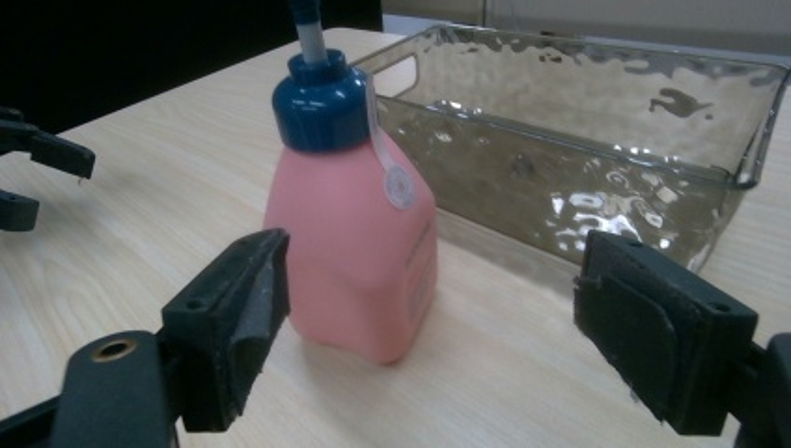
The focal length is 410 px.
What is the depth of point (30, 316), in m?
0.249
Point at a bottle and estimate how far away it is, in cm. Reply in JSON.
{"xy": [349, 202], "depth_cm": 14.7}
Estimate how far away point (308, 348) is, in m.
0.213
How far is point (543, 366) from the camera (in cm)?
19.2
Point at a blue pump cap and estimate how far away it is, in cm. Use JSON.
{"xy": [319, 96], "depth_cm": 13.5}
